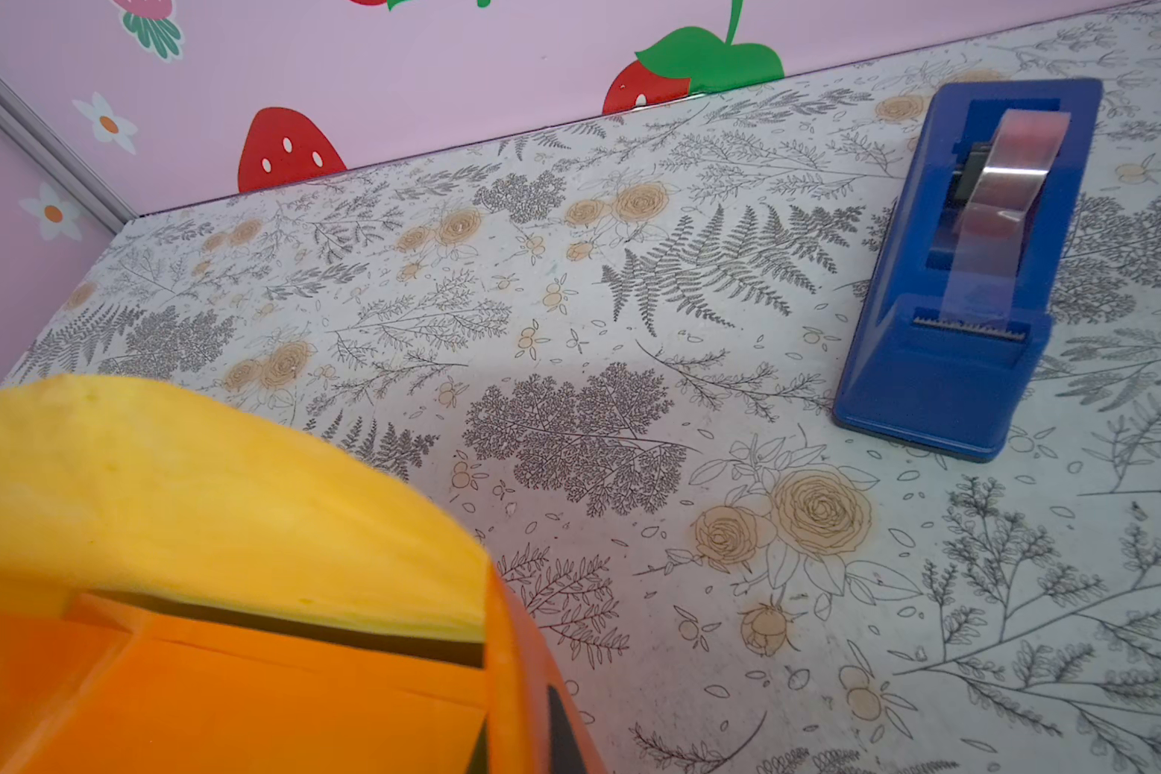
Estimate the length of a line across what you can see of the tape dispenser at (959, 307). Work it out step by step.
Actual size: about 16.0 cm
Endpoints: (919, 446), (1025, 81)
Size in the image = sqrt((1025 - 919)^2 + (446 - 81)^2) = 380 px
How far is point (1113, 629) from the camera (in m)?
0.18
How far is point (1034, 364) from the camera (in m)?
0.17
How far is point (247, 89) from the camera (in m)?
0.51
